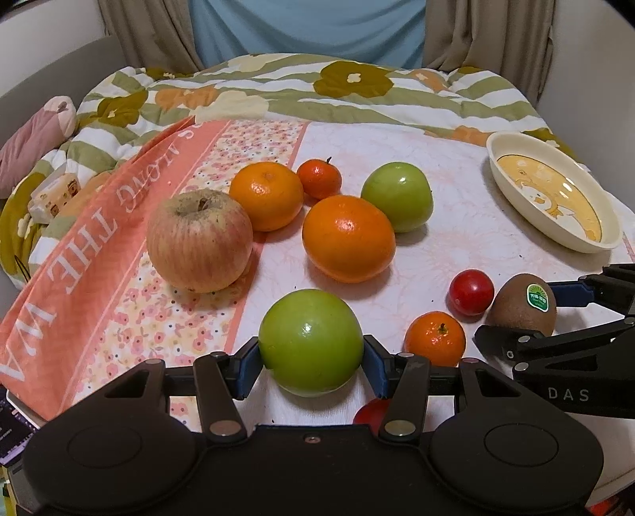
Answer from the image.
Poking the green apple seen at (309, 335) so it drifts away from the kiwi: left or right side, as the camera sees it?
Right.
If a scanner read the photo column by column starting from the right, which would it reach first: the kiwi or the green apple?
The kiwi.
